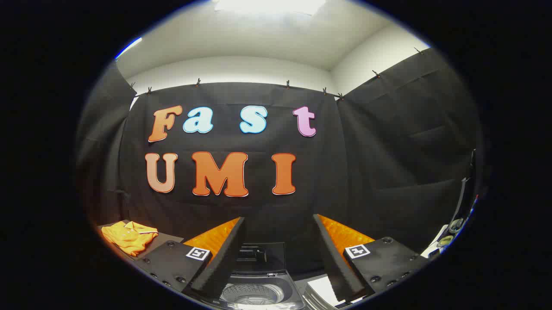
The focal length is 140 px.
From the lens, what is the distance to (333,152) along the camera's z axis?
43.85 inches

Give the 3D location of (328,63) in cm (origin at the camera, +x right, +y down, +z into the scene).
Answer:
(99.4, -220.8, 203.9)

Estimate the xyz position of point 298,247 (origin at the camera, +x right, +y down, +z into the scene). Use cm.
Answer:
(14.6, 83.2, 88.0)

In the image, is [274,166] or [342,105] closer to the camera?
[274,166]

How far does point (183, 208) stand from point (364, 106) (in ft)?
5.787

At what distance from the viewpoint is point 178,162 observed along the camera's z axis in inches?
30.42

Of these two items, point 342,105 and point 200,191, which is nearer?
point 200,191

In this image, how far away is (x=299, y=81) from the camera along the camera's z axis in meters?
2.003

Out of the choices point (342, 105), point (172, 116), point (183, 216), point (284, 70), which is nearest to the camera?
point (183, 216)

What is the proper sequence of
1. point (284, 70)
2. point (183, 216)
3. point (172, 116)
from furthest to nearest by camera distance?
point (284, 70), point (172, 116), point (183, 216)

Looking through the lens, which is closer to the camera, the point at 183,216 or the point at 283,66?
the point at 183,216

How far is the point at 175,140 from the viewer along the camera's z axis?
0.794 meters

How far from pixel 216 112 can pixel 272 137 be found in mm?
499

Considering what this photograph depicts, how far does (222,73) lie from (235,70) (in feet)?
0.701

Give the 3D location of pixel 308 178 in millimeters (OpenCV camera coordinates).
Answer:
(208, 180, 1008)

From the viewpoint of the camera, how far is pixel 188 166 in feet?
2.600

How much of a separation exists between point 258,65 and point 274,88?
1336 millimetres

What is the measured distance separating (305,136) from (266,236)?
92.6cm

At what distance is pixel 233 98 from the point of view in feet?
3.306

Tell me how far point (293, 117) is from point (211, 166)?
764 mm

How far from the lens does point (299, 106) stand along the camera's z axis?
115.4 centimetres

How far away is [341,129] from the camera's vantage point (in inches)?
47.16

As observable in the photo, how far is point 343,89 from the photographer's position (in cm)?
197.4
